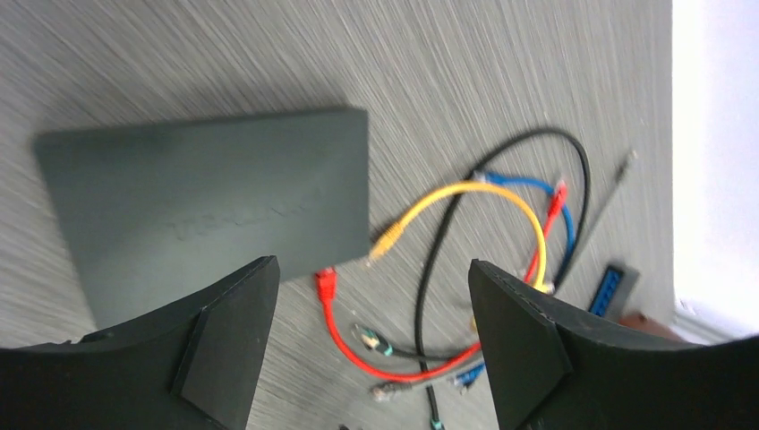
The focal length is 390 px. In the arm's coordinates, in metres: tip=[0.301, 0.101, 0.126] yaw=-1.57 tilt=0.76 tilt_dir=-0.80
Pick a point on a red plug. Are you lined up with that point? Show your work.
Red plug: pixel (325, 277)
Going straight down, the gripper lands at: (282, 199)
Error right in the picture ≈ 0.029 m
Error up in the picture ≈ -0.064 m
Picture right, in the arm's axes = (cos(yaw), sin(yaw)) = (cos(-1.57), sin(-1.57)) = (0.001, -1.000)
Picture up, in the arm's axes = (-sin(yaw), cos(yaw)) = (1.000, 0.001)
Move = error right * picture right + error up * picture up = 0.029 * (0.001, -1.000) + (-0.064) * (1.000, 0.001) = (-0.064, -0.029) m
Target = tip + move = (0.301, 0.101) + (-0.064, -0.029) = (0.237, 0.072) m
Distance to move = sqrt((-0.064)^2 + (-0.029)^2) = 0.070 m
Lined up (within 0.02 m)? 0.070 >= 0.02, so no
